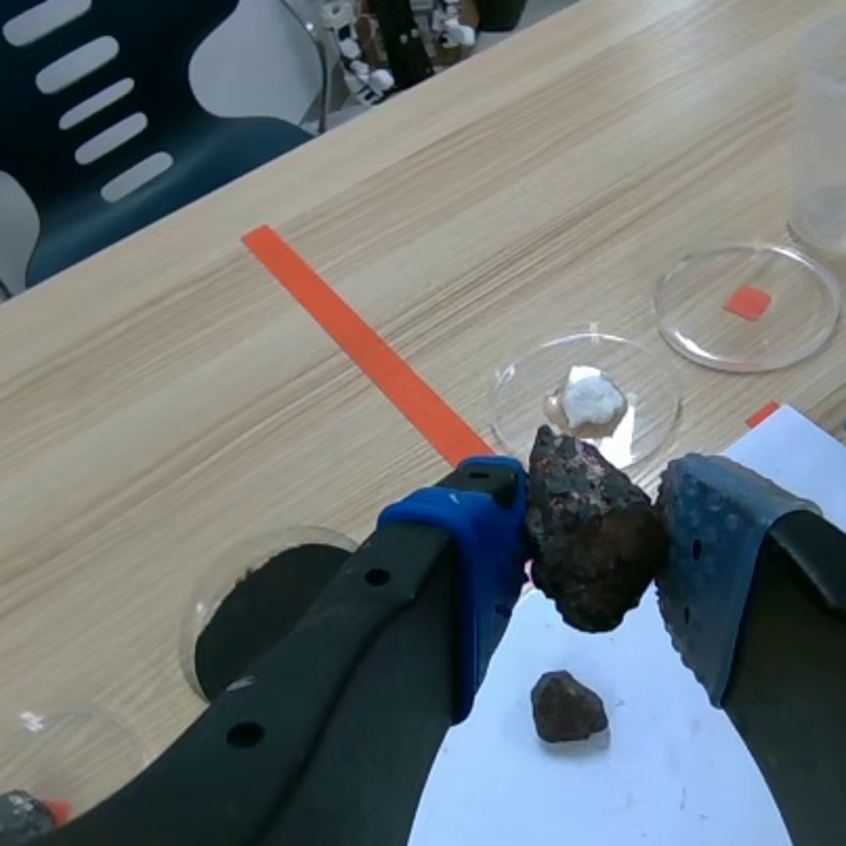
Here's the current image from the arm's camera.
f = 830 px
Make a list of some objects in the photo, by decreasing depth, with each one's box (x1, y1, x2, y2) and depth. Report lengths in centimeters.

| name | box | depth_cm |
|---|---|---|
| clear petri dish | [655, 244, 842, 372] | 42.6 |
| orange tape strip | [724, 283, 773, 321] | 42.5 |
| clear petri dish | [489, 330, 682, 468] | 41.0 |
| orange tape strip | [244, 227, 491, 464] | 40.0 |
| white rock | [561, 374, 628, 430] | 38.5 |
| clear petri dish | [178, 527, 357, 701] | 36.2 |
| black powder | [193, 544, 351, 699] | 35.6 |

